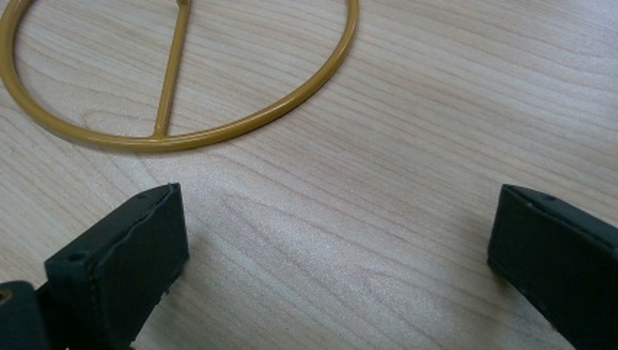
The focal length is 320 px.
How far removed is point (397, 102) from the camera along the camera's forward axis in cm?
14.8

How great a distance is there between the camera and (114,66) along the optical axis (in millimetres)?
162

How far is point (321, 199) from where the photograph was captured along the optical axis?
0.423 ft

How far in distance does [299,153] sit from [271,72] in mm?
49

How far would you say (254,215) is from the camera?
127 millimetres

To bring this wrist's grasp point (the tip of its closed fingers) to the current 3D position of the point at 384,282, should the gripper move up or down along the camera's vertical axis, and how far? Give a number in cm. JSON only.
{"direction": "down", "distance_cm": 3.3}

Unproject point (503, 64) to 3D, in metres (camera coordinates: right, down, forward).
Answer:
(0.098, -0.055, 0.157)

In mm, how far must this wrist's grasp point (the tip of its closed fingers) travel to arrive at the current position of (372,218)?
23

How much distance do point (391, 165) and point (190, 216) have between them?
0.086 m

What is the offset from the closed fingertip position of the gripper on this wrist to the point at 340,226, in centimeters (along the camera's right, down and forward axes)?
(0.4, 1.4, 1.2)

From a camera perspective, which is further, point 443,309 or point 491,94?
point 491,94

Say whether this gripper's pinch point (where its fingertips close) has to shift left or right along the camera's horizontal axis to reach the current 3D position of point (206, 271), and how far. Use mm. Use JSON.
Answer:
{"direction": "left", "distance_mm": 47}

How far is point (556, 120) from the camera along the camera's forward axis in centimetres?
14.2

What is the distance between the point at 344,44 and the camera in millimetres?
157

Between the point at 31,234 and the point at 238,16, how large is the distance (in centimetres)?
14.3

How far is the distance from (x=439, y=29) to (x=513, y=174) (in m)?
0.087

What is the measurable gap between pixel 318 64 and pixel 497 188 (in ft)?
0.329

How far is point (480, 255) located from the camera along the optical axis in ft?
0.389

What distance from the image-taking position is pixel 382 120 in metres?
0.144

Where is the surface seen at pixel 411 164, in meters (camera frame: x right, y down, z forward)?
(0.044, -0.004, 0.135)

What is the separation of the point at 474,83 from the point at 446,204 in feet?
0.218

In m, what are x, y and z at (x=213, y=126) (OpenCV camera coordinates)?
(-0.043, -0.022, 0.144)

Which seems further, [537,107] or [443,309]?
[537,107]

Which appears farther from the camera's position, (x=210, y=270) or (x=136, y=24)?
(x=136, y=24)

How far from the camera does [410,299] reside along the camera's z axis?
0.112 m
